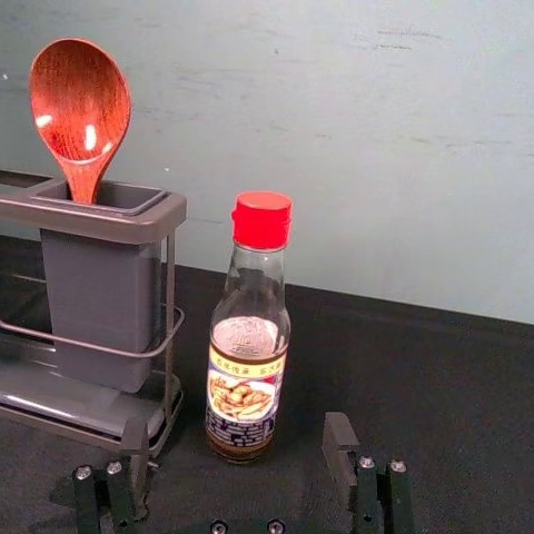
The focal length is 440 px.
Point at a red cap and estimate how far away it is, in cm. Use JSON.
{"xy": [263, 211], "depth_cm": 21.3}
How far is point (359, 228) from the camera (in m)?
0.772
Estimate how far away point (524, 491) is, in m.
0.291
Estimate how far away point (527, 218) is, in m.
0.697
